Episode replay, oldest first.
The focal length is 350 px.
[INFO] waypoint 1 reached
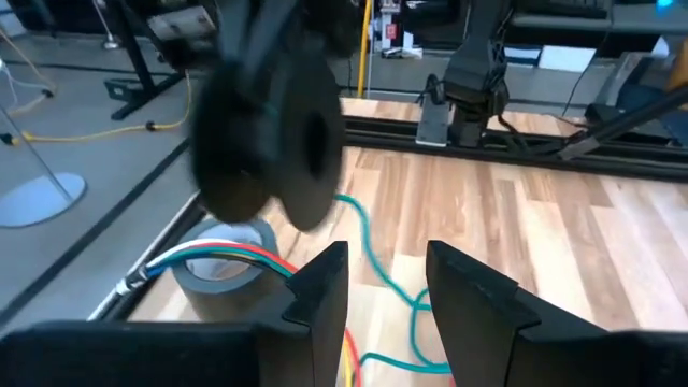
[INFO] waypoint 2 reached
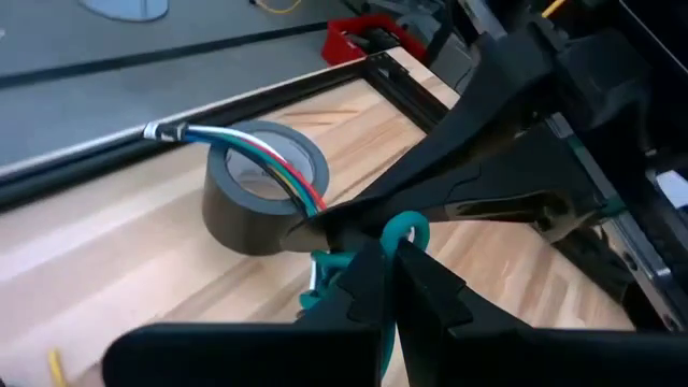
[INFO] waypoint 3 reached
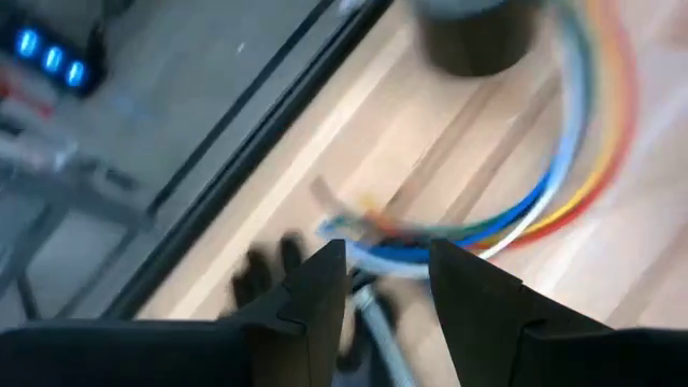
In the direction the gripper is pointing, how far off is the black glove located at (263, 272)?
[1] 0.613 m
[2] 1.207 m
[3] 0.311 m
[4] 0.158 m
4
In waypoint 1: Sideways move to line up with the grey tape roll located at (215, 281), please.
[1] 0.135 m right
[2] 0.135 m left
2
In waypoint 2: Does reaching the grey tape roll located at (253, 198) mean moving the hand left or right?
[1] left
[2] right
1
